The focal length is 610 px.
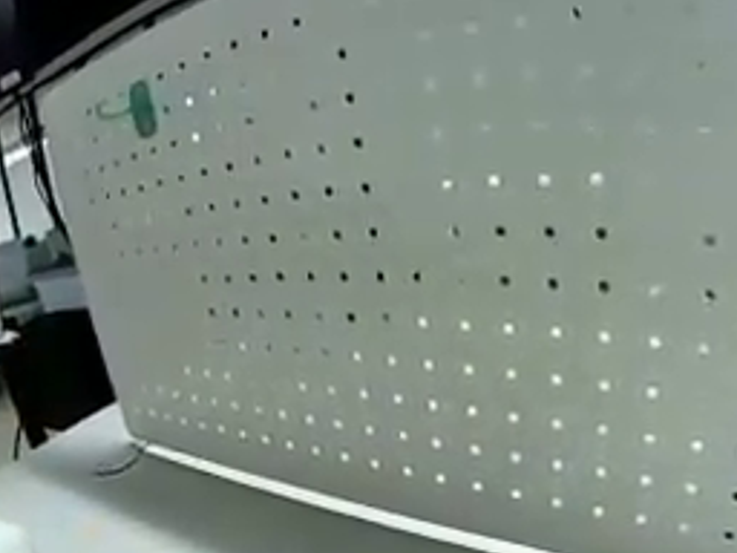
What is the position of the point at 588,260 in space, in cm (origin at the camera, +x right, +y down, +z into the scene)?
(10.4, -1.1, 27.8)

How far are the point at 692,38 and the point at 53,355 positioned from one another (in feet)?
9.381

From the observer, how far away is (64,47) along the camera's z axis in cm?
473.2

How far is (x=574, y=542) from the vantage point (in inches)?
12.56

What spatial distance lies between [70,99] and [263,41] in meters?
0.231

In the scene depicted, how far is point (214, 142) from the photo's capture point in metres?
0.393

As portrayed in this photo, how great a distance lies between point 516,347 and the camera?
1.025 feet

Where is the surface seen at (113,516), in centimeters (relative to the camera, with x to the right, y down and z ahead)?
(-22.0, 19.8, 46.0)

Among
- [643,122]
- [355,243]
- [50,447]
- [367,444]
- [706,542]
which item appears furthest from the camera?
[50,447]

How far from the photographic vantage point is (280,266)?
1.287 feet

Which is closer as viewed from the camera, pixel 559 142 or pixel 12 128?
pixel 559 142

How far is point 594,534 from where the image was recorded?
12.21 inches

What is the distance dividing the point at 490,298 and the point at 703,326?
11.0cm

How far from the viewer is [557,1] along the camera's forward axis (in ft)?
0.826

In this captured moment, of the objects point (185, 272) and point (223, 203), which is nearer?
point (223, 203)

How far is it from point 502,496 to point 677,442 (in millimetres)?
117

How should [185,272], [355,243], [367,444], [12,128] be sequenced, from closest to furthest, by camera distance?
[355,243] → [367,444] → [185,272] → [12,128]

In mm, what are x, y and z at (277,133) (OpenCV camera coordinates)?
(-53, -88, 362)

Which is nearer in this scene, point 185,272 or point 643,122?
point 643,122

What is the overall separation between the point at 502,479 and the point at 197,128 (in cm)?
30.1

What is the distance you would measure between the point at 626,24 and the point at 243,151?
0.790ft

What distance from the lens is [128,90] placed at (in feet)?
1.407

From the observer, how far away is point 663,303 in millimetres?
261
